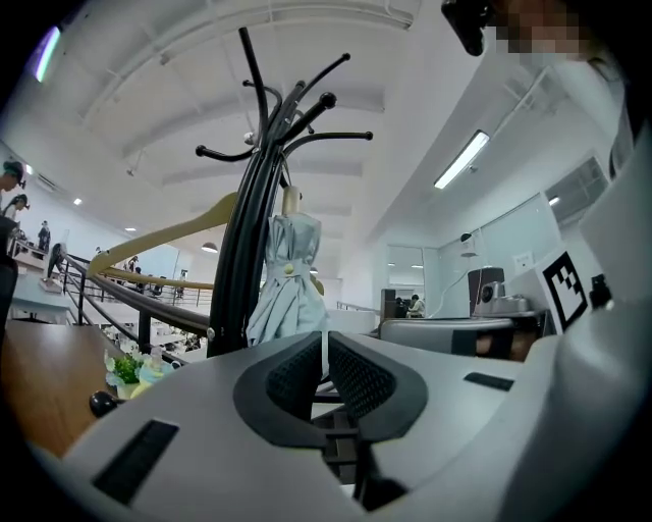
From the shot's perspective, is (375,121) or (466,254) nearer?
(466,254)

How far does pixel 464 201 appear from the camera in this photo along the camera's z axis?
2064 millimetres

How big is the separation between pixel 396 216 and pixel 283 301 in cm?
211.1

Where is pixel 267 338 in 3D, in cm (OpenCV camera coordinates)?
(-5.6, 7.7, 13.2)

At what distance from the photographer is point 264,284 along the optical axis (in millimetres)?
172

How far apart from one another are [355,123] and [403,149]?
1.15m

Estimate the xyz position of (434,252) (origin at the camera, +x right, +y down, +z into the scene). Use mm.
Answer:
(2500, -141, 3110)

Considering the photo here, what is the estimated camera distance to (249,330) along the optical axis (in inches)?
5.52

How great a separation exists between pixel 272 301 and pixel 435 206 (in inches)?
141.91

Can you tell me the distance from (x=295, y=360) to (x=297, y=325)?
0.236ft

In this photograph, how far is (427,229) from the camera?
314.7 cm

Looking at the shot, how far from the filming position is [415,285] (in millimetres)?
3020

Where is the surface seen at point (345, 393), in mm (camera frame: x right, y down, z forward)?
(14, 91, 84)

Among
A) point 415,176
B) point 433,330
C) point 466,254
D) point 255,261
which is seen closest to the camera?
point 433,330

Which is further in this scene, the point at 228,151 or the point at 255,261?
the point at 228,151

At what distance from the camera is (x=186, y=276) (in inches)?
176.83

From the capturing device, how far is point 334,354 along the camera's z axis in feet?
0.32

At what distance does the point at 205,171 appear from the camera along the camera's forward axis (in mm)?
2655

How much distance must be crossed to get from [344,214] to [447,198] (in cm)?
242.9

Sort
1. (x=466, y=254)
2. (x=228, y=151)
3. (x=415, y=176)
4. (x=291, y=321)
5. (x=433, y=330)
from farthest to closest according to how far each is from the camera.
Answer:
(x=228, y=151), (x=415, y=176), (x=466, y=254), (x=291, y=321), (x=433, y=330)

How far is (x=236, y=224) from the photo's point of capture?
0.528 ft

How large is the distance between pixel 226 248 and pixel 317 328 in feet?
0.43

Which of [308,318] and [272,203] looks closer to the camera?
[308,318]
